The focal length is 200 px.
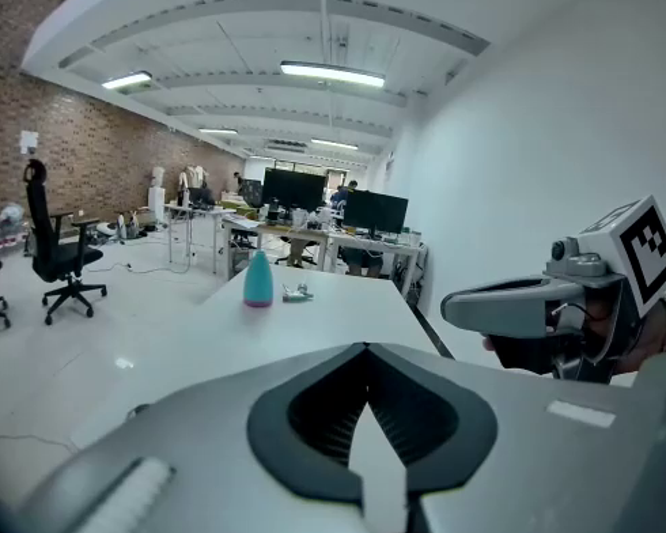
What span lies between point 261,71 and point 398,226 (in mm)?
3101

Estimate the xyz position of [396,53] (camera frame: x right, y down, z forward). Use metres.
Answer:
(0.610, -2.344, 1.489)

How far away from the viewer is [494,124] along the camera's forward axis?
3.090 ft

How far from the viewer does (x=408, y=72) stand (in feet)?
5.843

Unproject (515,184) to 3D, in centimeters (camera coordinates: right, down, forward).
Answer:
(102.4, -45.0, 82.2)

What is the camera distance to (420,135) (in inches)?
88.40

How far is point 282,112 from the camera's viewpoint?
370.2 centimetres

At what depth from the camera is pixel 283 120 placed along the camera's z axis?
3794 millimetres

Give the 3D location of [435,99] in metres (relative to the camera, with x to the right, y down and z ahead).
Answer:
(1.203, -2.041, 1.822)

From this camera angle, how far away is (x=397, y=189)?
8.713 ft

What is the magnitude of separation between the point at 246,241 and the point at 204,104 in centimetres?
342.2

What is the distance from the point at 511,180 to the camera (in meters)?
0.849

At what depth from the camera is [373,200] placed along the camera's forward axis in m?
1.827

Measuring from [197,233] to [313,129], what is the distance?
3.305 m

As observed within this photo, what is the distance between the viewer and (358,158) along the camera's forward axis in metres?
4.269

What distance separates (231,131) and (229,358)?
18.572ft

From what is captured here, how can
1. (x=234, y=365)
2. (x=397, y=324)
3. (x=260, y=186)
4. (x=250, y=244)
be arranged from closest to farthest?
(x=234, y=365), (x=397, y=324), (x=260, y=186), (x=250, y=244)

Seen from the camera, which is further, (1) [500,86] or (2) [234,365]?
(1) [500,86]

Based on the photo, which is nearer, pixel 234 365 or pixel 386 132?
pixel 234 365

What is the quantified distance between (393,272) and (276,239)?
2.925m

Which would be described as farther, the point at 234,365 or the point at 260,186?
the point at 260,186

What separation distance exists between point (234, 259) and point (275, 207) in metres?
0.729

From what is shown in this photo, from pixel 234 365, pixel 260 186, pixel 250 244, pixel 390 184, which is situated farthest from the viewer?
pixel 250 244
